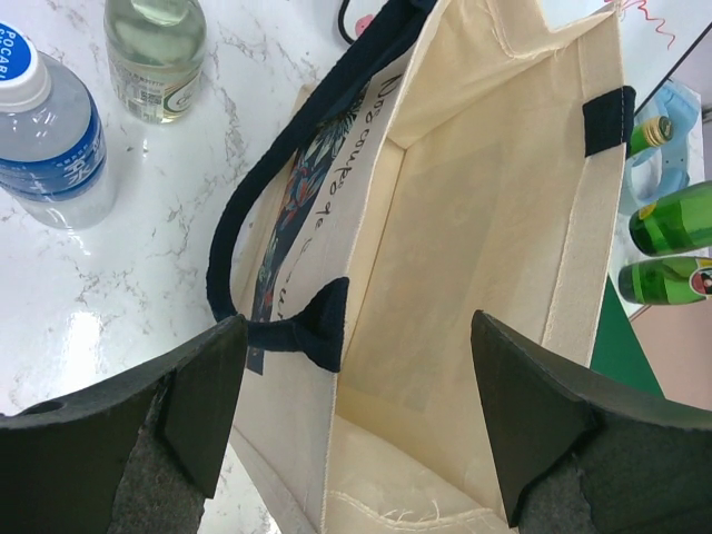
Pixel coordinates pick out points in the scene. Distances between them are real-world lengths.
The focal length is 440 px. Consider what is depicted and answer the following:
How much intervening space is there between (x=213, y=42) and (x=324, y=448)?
406 mm

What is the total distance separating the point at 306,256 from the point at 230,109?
0.266 meters

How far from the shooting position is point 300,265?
22.2cm

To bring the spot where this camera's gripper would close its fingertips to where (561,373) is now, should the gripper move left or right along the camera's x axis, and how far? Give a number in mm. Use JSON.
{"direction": "right", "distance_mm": 44}

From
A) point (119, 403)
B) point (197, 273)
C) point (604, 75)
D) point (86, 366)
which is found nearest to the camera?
point (119, 403)

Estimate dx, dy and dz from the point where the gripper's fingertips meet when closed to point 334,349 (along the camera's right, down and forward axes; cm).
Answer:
(-0.9, 1.1, 1.1)

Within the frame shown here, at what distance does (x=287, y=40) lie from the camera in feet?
1.488

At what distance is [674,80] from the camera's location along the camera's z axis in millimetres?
637

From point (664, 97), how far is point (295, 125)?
0.618 m

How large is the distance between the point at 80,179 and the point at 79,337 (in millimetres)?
155

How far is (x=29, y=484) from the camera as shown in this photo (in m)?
0.055

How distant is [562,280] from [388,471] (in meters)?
0.151

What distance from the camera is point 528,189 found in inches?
12.46

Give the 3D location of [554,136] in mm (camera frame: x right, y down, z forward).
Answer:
(136, -94, 307)

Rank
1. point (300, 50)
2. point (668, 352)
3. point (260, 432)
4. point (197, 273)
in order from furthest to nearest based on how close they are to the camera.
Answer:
point (668, 352) > point (300, 50) > point (197, 273) > point (260, 432)

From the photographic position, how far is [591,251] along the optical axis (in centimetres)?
25.8

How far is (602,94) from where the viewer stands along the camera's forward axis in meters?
0.280

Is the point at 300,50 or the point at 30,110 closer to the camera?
the point at 30,110

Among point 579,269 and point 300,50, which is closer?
point 579,269

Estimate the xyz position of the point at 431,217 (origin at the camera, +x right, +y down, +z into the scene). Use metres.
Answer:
(0.065, -0.049, 0.416)

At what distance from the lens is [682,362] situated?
68.1 cm

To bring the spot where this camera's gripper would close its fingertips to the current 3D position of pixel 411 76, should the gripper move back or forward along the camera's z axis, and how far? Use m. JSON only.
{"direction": "forward", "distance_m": 0.063}

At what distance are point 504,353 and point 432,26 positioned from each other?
0.179m

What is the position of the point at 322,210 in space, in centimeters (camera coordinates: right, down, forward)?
(-2.4, -3.4, 25.8)

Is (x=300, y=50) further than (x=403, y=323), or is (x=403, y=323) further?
(x=300, y=50)

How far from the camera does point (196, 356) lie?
0.339ft

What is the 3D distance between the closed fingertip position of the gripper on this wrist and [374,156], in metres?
0.075
